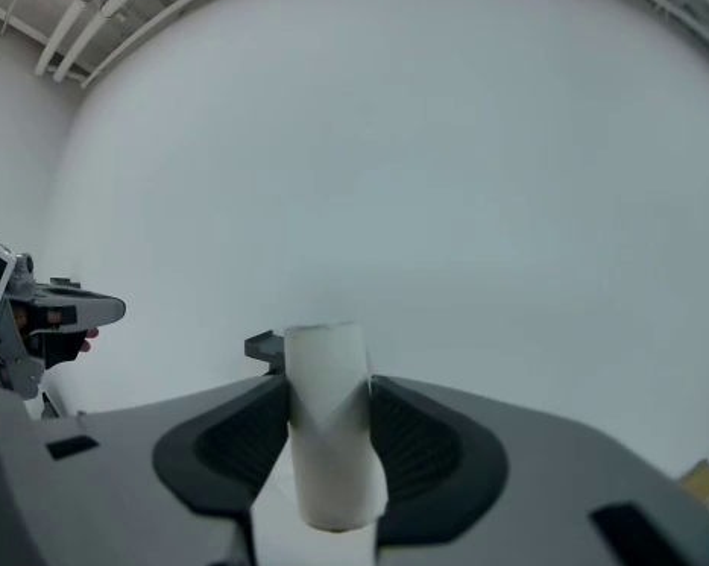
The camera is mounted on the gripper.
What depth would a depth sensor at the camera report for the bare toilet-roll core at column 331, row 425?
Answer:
10.4 cm.
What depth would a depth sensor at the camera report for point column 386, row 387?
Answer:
9.8 cm.
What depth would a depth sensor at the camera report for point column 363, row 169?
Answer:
36.4 cm.
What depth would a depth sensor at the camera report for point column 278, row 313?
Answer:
39.1 cm.
